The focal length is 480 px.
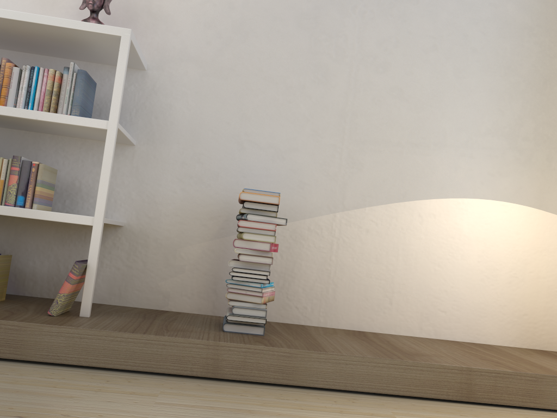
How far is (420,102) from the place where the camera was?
296 cm

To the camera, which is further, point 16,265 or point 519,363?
point 16,265

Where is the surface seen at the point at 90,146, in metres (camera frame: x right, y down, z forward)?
(-1.07, -0.36, 2.74)

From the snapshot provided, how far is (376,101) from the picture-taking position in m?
2.93

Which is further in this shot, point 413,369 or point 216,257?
point 216,257

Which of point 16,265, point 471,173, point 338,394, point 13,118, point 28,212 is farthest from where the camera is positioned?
point 471,173

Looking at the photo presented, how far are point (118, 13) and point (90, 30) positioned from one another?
21.8 inches

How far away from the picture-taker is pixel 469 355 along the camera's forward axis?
2429 mm

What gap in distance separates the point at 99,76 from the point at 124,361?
5.38 ft

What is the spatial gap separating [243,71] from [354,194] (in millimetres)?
980

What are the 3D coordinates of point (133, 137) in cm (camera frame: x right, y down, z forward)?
(-83, -41, 277)

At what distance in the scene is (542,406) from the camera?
2.16 m

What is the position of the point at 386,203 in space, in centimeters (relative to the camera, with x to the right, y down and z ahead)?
(65, -3, 289)

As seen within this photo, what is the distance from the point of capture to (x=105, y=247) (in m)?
2.71

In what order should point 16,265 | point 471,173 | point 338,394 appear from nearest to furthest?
1. point 338,394
2. point 16,265
3. point 471,173

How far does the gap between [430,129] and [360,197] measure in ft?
2.00

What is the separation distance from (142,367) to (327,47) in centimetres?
207

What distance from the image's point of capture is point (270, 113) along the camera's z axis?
286 centimetres

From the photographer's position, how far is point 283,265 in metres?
2.80

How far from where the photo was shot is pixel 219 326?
2404mm

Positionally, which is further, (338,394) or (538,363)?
(538,363)

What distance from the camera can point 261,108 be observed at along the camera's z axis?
2.85 metres

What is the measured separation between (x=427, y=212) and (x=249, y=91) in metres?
1.29
